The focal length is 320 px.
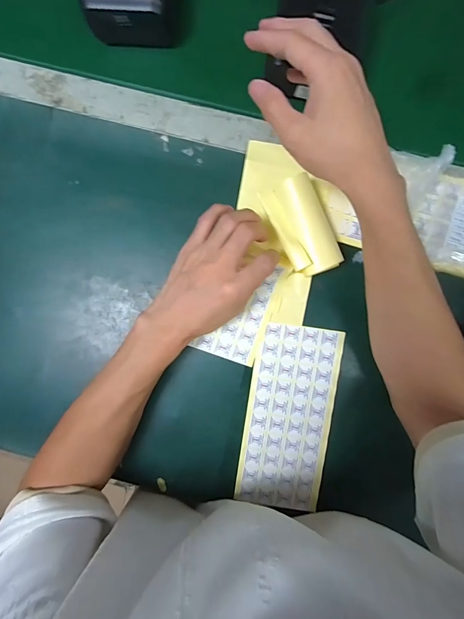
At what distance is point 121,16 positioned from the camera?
1.046 ft

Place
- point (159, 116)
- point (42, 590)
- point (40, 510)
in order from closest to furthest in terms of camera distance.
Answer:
point (42, 590) < point (40, 510) < point (159, 116)

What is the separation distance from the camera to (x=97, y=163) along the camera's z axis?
1.176 feet

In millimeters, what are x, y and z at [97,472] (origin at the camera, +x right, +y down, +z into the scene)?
(-131, 159, 313)

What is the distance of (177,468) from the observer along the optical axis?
37.4 centimetres

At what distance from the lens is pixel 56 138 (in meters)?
0.358

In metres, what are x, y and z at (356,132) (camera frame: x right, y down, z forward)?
(0.089, -0.126, 0.230)

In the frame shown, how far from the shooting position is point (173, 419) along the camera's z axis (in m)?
0.373

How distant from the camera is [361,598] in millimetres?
210

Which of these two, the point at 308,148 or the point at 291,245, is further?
the point at 291,245

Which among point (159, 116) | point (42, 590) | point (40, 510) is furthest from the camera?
point (159, 116)

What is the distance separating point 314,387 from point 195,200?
0.250 meters

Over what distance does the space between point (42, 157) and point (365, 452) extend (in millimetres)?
478

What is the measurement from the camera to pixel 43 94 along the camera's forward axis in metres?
0.357

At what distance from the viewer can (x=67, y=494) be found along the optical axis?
30.1 centimetres

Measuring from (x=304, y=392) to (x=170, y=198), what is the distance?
0.875 feet

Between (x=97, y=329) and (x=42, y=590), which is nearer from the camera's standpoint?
(x=42, y=590)

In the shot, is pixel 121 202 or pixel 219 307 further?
pixel 121 202

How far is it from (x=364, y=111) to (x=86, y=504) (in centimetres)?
40.8

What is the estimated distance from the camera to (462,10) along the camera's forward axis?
501mm

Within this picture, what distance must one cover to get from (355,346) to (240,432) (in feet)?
0.532

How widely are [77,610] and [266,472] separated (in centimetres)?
21.1

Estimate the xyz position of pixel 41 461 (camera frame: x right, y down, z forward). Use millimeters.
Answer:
(-184, 147, 311)
